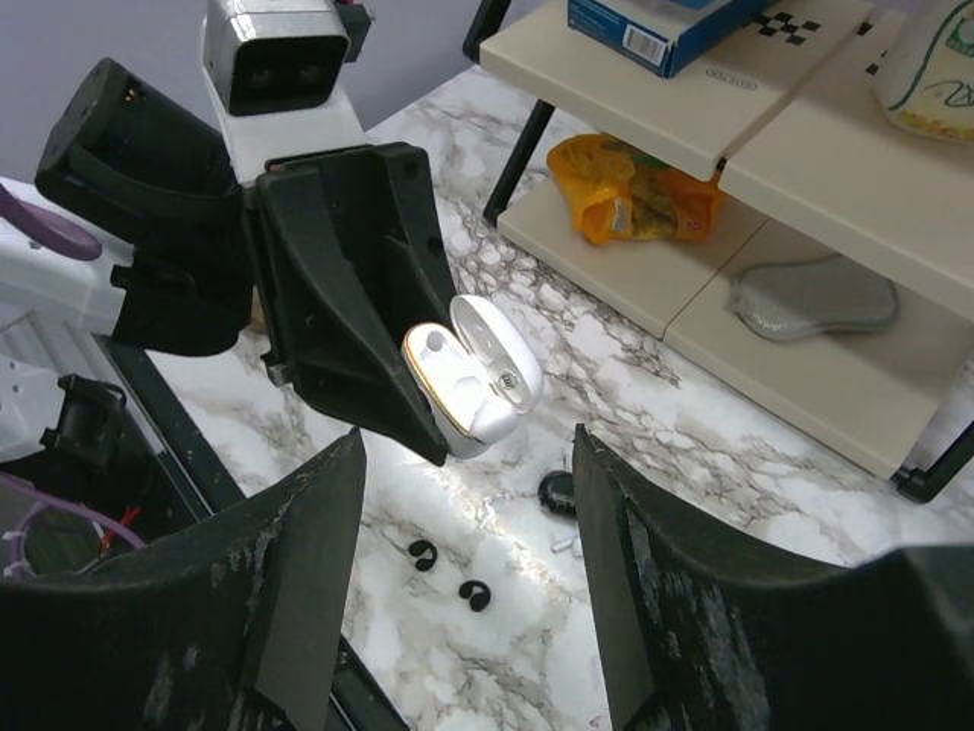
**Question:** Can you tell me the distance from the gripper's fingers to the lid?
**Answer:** ~8.6 cm

